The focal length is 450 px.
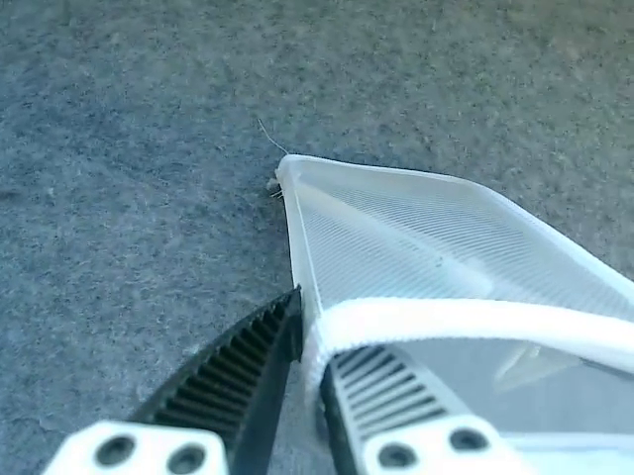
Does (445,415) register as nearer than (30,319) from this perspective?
Yes

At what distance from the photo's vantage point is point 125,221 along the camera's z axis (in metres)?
0.276

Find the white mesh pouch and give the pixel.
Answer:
[436,248]

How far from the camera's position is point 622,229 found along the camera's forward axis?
1.016 ft

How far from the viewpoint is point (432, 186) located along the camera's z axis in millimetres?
287

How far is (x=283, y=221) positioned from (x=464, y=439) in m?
0.219

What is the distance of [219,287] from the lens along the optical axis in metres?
0.272

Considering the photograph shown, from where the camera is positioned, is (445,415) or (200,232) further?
(200,232)

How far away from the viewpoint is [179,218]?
279mm

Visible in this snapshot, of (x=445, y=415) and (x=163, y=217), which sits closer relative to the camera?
(x=445, y=415)

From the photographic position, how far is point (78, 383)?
9.99 inches

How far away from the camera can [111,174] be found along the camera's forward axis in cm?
28.1

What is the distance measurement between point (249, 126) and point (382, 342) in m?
0.225

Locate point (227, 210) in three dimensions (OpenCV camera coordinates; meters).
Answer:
(-0.056, -0.018, 0.283)

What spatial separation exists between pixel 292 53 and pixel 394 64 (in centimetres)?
7.3

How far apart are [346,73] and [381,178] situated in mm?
85

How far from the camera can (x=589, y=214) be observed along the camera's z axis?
310mm

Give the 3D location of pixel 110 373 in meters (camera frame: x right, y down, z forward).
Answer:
(-0.117, 0.077, 0.256)
